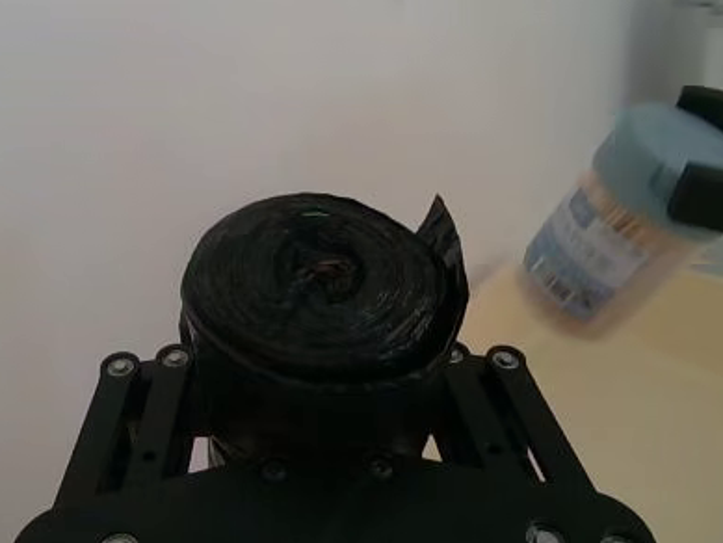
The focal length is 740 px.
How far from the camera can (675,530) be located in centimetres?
46.6

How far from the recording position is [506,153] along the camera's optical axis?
582mm

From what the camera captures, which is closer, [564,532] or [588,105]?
[564,532]

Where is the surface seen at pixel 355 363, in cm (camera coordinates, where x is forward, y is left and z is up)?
(12.6, 0.1, -1.6)

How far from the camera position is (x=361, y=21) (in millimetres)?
394

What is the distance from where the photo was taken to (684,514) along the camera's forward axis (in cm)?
47.6

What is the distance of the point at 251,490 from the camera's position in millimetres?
108

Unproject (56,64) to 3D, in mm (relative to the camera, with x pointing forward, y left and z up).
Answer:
(257, 112, 76)

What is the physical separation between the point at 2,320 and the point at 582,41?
55.8cm

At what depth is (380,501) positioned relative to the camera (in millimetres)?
108

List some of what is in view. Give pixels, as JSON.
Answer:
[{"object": "bag", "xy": [316, 281]}]

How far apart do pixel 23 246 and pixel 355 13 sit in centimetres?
21.8

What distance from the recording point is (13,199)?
257mm

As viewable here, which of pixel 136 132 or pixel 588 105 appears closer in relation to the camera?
pixel 136 132

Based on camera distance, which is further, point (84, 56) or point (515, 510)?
point (84, 56)

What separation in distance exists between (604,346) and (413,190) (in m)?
0.248

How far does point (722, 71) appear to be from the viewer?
2.596 ft

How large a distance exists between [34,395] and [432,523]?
230 mm
